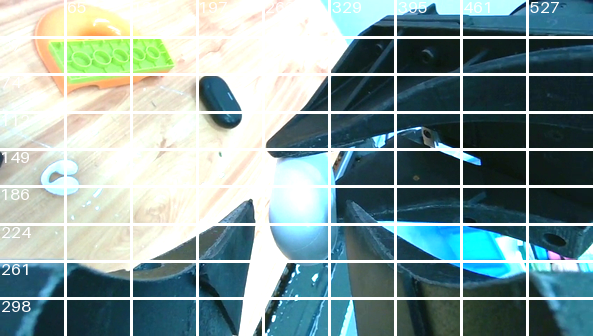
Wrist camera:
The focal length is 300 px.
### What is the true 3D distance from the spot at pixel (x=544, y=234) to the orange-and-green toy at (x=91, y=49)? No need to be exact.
13 inches

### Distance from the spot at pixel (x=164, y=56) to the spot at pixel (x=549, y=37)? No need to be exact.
12 inches

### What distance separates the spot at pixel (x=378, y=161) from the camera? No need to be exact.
7 inches

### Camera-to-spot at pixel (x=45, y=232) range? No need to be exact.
9 inches

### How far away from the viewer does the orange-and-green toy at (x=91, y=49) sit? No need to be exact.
10 inches

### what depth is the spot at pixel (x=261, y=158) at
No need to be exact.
16 inches

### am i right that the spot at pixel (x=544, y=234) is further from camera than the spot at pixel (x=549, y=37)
yes

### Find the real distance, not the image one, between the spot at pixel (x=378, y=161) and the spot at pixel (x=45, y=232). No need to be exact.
10 inches

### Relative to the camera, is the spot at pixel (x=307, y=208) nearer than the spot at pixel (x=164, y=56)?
yes

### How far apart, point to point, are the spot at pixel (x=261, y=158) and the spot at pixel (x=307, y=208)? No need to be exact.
11 inches

